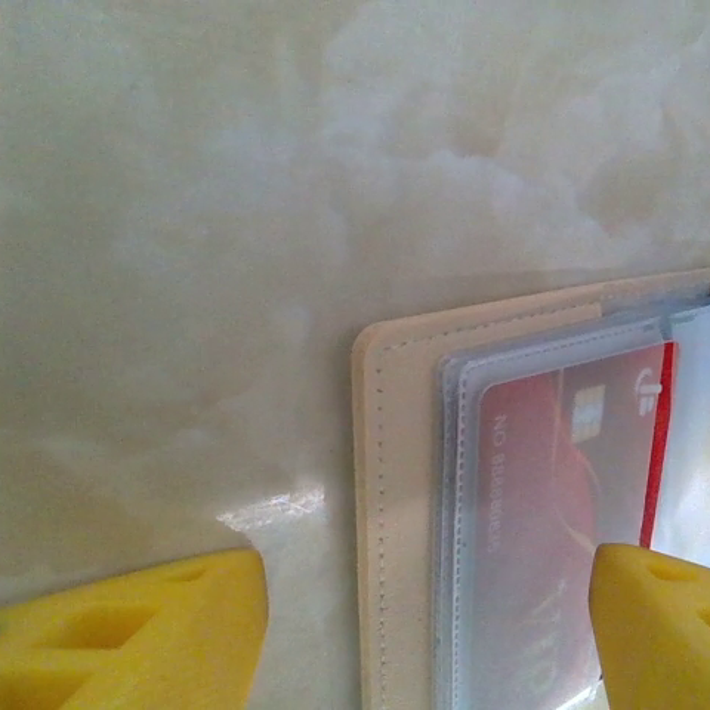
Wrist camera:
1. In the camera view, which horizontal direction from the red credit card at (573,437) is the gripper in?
Left
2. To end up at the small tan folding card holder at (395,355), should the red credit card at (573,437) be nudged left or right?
Left
